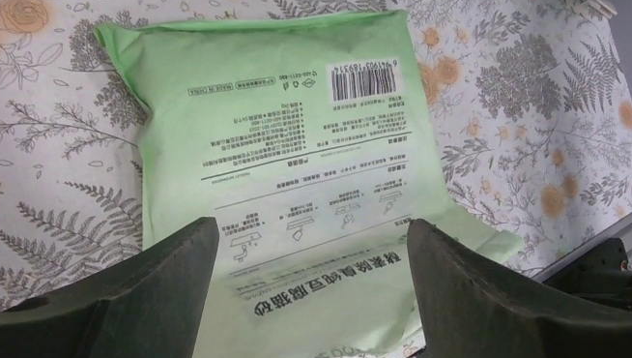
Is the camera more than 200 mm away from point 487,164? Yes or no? Yes
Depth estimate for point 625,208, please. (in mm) 544 mm
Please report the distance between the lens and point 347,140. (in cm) 34 cm
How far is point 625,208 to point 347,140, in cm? 44 cm
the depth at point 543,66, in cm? 50 cm
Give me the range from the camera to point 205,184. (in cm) 29 cm
